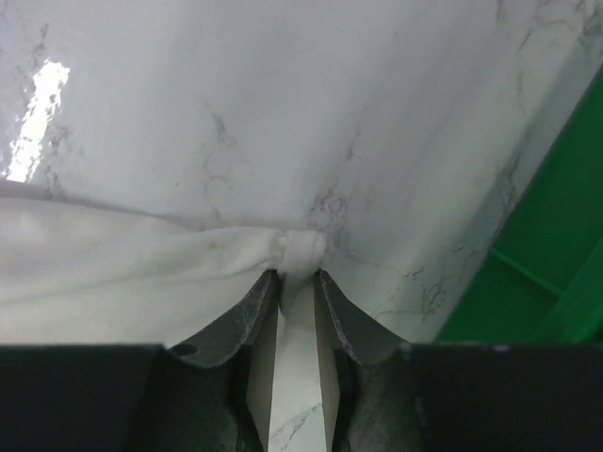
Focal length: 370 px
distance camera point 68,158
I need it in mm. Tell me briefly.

The depth of point 68,158 is 126 millimetres.

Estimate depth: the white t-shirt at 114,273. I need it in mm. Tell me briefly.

The white t-shirt at 114,273 sits 135 millimetres from the camera.

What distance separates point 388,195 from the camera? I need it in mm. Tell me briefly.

The z-distance from the camera to point 388,195 is 150 millimetres.

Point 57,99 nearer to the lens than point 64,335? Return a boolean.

True

